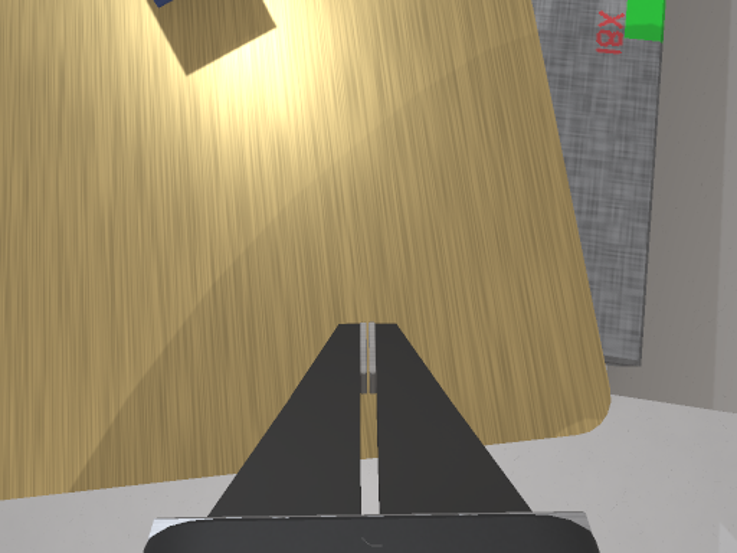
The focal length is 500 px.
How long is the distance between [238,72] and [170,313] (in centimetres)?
11.0

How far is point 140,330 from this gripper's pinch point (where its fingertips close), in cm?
10.8

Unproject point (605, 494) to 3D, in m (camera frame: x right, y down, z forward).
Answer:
(0.427, 0.393, 0.892)

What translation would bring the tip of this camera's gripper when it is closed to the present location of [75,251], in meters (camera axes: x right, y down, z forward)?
(-0.125, -0.028, 0.062)

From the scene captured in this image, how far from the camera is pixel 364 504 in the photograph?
3.009ft

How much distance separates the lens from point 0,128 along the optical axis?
0.736ft

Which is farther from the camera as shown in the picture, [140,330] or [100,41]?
[100,41]

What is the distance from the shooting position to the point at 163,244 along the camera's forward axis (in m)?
0.210

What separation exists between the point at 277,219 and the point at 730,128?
2.287ft

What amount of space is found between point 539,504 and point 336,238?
2.874 ft

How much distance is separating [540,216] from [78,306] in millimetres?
195

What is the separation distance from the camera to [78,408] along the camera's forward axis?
0.200m

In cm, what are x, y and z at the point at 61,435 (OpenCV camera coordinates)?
(-12.3, 6.4, 19.9)

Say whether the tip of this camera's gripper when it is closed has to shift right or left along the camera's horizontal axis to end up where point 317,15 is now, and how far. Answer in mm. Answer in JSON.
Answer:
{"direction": "left", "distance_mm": 23}

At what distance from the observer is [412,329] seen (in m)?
0.196

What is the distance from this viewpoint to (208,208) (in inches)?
8.31

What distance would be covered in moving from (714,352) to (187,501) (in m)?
0.902

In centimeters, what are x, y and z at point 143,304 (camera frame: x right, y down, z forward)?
(-9.4, 1.2, 20.6)

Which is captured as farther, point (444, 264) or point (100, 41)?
point (100, 41)

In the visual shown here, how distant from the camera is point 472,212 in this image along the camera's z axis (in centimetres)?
20.3

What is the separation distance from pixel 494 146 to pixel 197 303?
13.9cm

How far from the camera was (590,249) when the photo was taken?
0.198 meters

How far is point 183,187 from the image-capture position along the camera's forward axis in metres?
0.213
